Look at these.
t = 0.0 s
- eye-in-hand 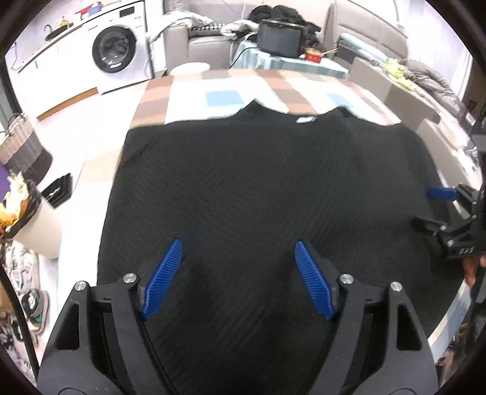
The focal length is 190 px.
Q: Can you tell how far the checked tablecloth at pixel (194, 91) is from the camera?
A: I'd estimate 31.2 centimeters.
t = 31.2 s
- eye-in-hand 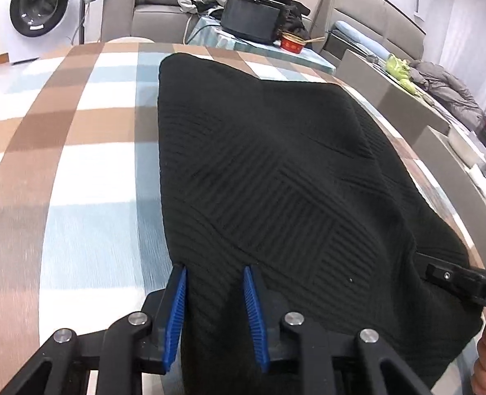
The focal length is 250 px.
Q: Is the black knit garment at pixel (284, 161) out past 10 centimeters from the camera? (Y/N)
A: Y.
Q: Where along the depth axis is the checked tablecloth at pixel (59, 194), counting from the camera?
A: The depth is 14.9 centimeters.
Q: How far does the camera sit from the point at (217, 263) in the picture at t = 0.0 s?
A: Approximately 12.7 centimeters.
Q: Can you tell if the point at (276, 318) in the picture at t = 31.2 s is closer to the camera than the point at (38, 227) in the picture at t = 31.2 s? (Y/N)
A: Y.
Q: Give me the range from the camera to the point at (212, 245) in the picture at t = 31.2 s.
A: That's 14.1 centimeters.
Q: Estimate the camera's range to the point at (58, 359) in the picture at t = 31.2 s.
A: I'd say 4.6 centimeters.
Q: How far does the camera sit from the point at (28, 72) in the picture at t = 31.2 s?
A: Roughly 24.7 centimeters.
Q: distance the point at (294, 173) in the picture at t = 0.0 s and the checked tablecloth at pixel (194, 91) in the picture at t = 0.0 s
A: approx 26.1 centimeters
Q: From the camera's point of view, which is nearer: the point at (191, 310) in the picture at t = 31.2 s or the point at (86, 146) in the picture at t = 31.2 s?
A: The point at (191, 310) in the picture at t = 31.2 s sits closer.
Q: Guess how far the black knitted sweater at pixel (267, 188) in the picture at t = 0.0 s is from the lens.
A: It's about 16.4 centimeters away.
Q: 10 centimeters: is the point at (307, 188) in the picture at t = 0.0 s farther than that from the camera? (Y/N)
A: Y.
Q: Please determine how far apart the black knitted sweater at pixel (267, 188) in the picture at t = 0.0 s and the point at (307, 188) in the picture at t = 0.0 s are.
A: I get 3.9 centimeters.
